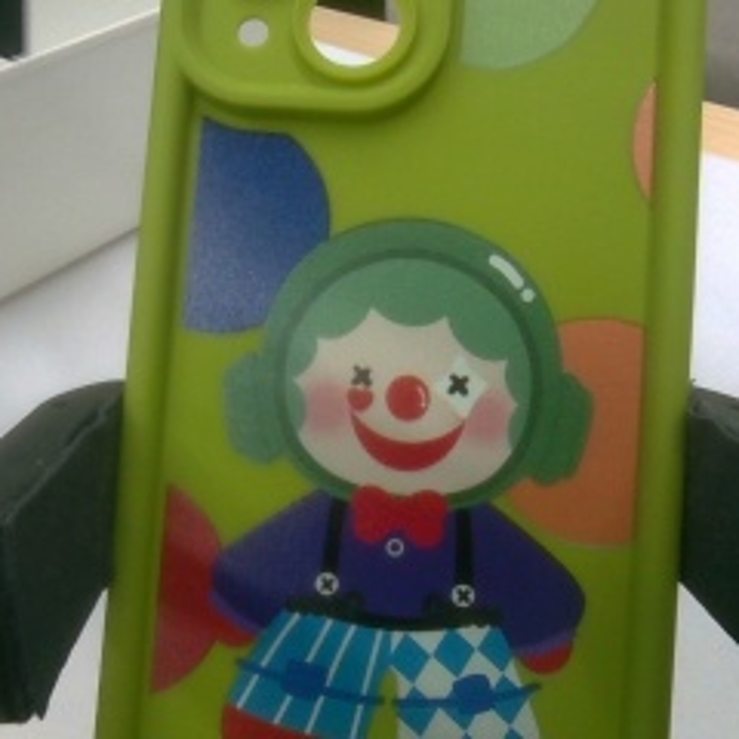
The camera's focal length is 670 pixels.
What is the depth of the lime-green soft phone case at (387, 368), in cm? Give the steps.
Actual size ≈ 6.7 cm
Endpoints: (130, 357), (687, 381)
Size in the image = √((687 − 130)² + (381 − 357)²) = 558 px
Distance from the camera = focal length × actual size / size in the image = 670 × 6.7 / 558 = 8.0 cm
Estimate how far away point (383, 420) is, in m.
0.081
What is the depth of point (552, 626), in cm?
7.9
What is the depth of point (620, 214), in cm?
8.0
